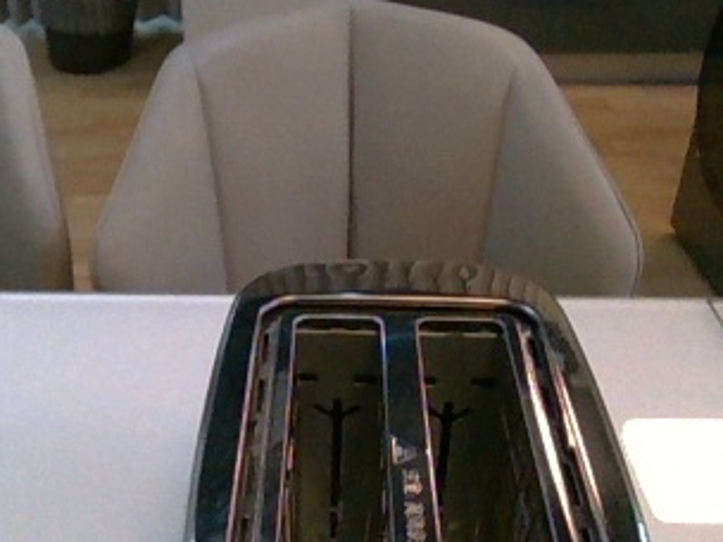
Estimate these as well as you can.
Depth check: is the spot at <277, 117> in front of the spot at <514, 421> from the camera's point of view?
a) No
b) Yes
a) No
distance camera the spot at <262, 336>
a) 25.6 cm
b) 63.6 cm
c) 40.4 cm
c) 40.4 cm
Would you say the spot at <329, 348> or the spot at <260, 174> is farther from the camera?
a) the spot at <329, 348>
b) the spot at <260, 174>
b) the spot at <260, 174>
